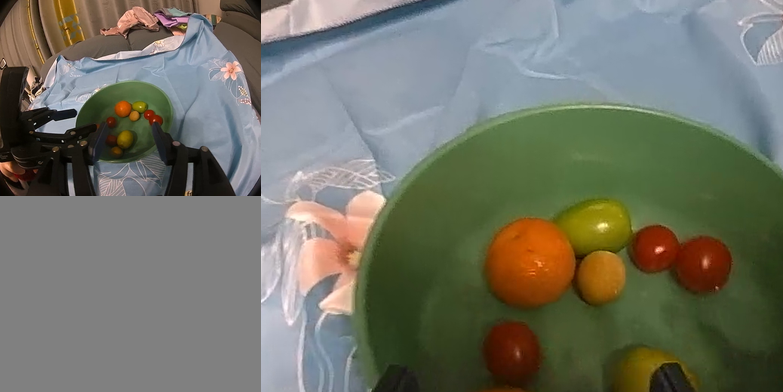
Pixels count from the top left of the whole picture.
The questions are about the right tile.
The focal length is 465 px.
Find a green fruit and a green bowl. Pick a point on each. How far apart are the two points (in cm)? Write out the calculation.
Green fruit: at (596, 223), depth ≈ 24.8 cm
Green bowl: at (730, 158), depth ≈ 22.2 cm
Difference across the image ≈ 7.6 cm
Depth difference = 24.8 - 22.2 = 2.6 cm
Distance = √(difference across the image² + depth difference²) = √(7.6² + 2.6²) = 8.0 cm
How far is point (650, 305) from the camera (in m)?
0.25
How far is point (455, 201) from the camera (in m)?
0.22
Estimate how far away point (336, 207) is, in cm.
25.8
